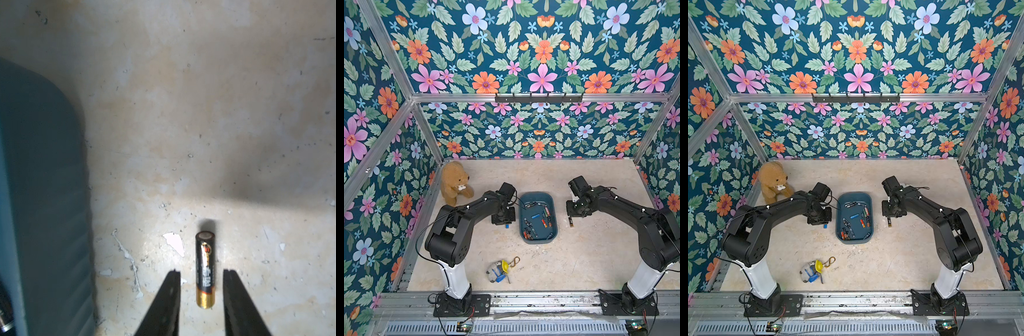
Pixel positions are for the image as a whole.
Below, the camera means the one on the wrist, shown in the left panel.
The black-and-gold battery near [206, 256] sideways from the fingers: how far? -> 0.4 cm right.
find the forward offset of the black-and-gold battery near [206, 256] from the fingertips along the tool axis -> Roughly 3.2 cm.
